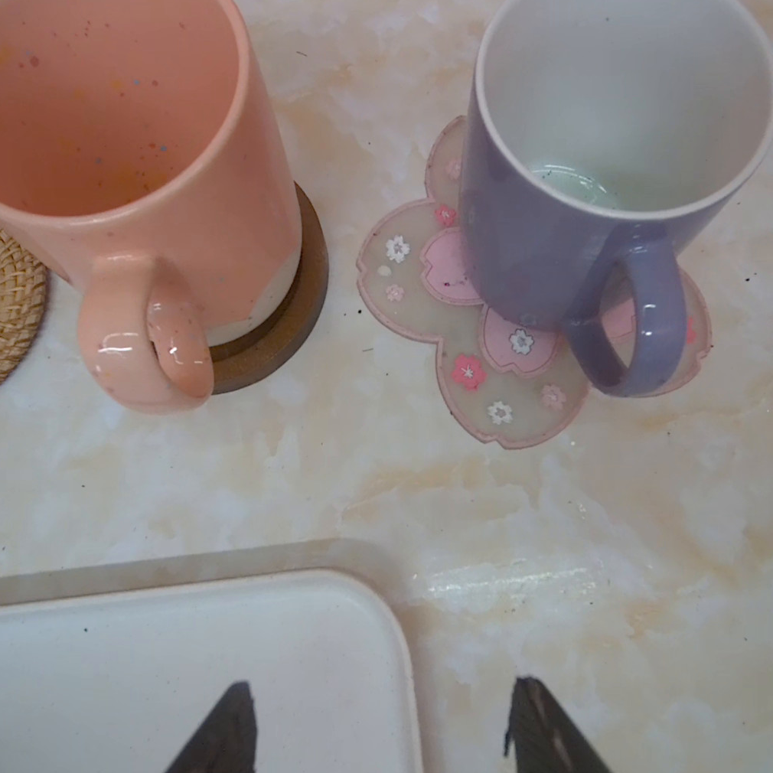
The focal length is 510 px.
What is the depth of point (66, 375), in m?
0.232
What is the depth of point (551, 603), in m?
0.200
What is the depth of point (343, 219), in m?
0.246
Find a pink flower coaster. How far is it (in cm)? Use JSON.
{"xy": [510, 377], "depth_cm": 22.3}
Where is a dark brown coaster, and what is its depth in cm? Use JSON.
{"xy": [260, 352], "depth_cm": 21.9}
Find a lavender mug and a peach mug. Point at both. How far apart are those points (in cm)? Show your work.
Lavender mug: at (622, 113), depth ≈ 19.7 cm
Peach mug: at (102, 113), depth ≈ 18.9 cm
Offset in the image plane ≈ 19.5 cm
Depth offset = 19.7 - 18.9 = 0.8 cm
Total distance = √(offset in the image plane² + depth offset²) = √(19.5² + 0.8²) = 19.5 cm
